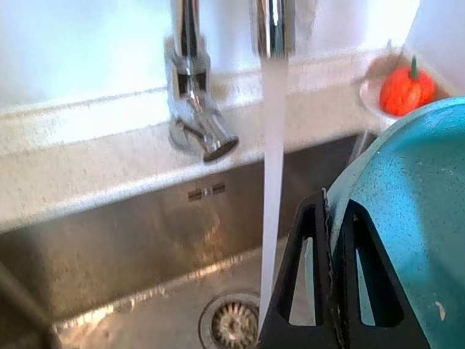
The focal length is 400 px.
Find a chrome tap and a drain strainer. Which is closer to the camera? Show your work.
Chrome tap: at (200, 129), depth ≈ 37.5 cm
Drain strainer: at (230, 314), depth ≈ 58.7 cm
Comparison: 37.5 < 58.7
Closer: chrome tap
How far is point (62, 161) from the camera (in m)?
0.42
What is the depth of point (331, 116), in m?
0.54
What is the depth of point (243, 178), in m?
0.50
